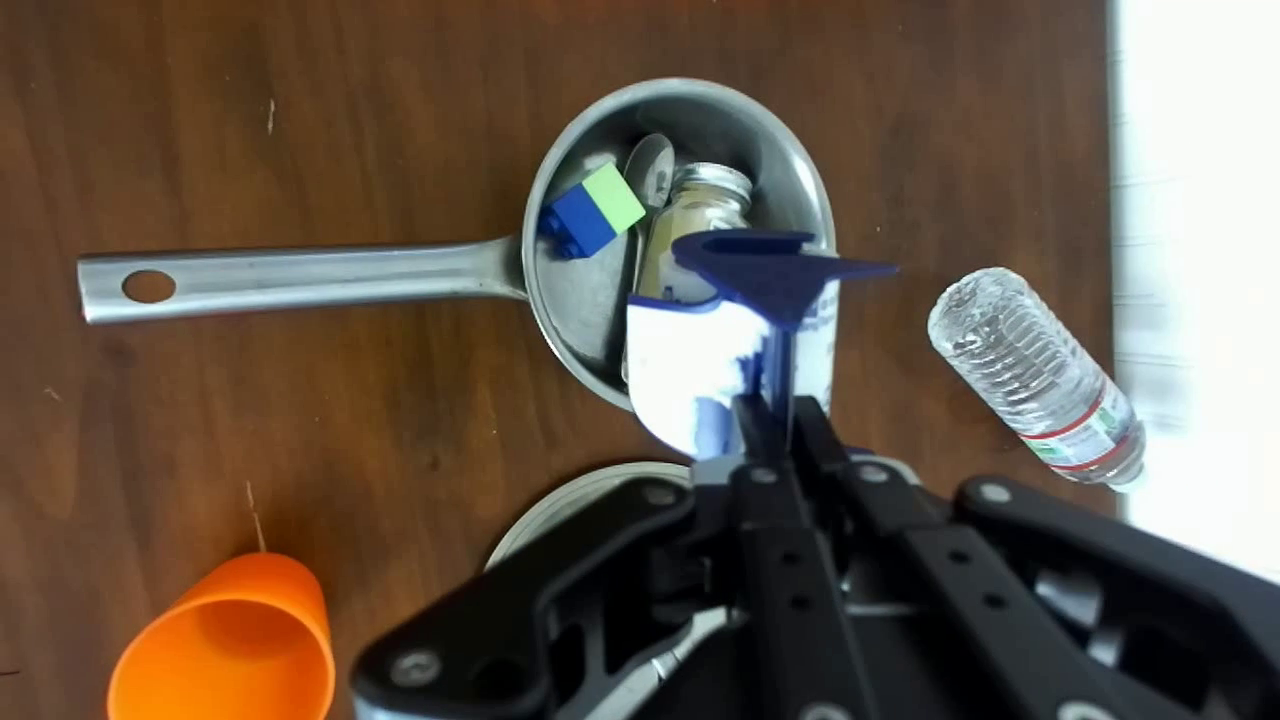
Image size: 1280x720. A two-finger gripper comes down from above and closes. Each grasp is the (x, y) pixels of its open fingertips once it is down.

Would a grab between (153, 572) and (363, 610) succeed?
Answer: Yes

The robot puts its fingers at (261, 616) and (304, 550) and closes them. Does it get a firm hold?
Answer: Yes

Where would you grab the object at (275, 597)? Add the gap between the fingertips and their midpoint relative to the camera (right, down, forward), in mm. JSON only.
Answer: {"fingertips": [[165, 560], [361, 617]], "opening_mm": 84, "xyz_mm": [-168, 100, 326]}

